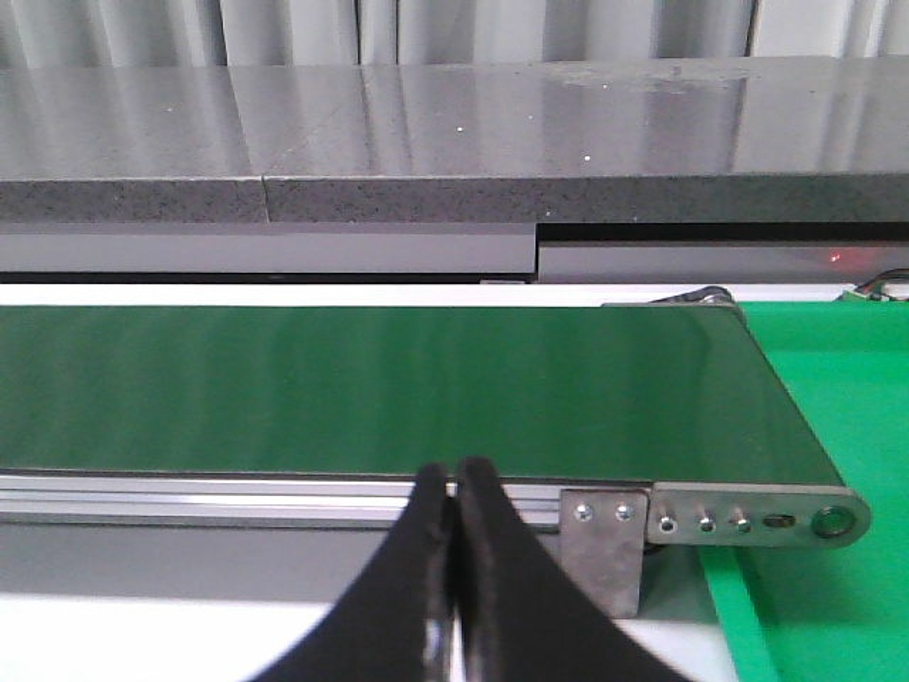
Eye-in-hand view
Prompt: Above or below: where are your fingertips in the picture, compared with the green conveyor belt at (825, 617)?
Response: above

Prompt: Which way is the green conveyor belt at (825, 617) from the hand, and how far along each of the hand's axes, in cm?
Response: right: 15.5 centimetres, then down: 15.0 centimetres, then forward: 13.9 centimetres

